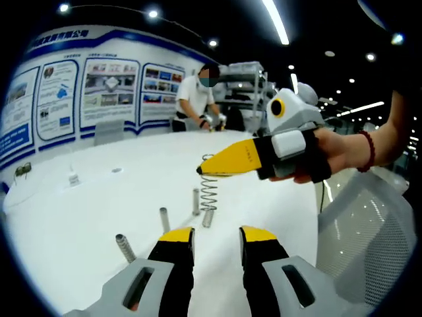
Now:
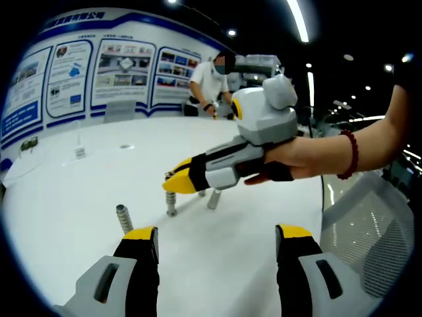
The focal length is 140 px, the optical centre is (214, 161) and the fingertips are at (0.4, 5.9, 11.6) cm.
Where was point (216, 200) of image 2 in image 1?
[210, 218]
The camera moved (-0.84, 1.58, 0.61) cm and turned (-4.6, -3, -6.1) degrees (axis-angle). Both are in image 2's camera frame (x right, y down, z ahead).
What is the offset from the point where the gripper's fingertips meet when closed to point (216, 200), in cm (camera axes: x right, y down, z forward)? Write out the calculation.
Same point in image 1: (210, 218)
Lens distortion: small
Without the rotation = (210, 218) rotated by (4.6, 3, 6.1) degrees = (212, 205)
Parallax in y = 205 - 200 = 5 px, too small to triangulate
Estimated depth ≈ 25.0 cm
Right of the camera = (x - centre x) × depth / focal length = (216 - 214) × 25.0 / 140 = 0.4 cm
Down from the camera = (y - centre y) × depth / focal length = (200 - 161) × 25.0 / 140 = 7.0 cm
Offset = (right, down, depth) - fingertips = (0.4, 7.0, 25.0) - (0.4, 5.9, 11.6) = (0.0, 1.1, 13.4) cm
Is that point where the fingertips would close? no
